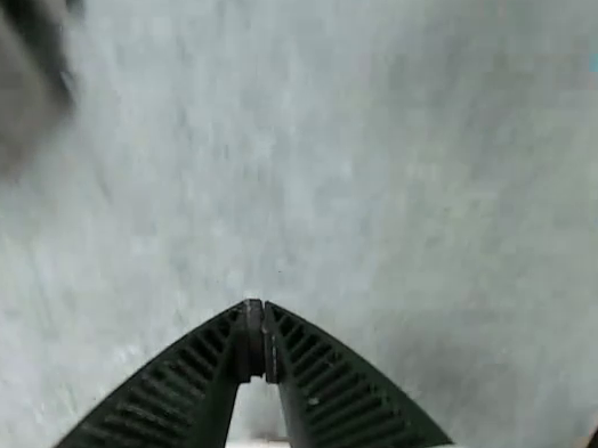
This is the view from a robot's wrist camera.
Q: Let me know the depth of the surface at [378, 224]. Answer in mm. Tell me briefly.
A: The surface at [378, 224] is at a depth of 246 millimetres.
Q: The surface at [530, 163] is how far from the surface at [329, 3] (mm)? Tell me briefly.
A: Measured in 3D, the distance from the surface at [329, 3] to the surface at [530, 163] is 117 millimetres.
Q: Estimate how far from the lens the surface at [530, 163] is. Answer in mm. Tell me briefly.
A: Relative to the camera, the surface at [530, 163] sits at a depth of 244 millimetres.
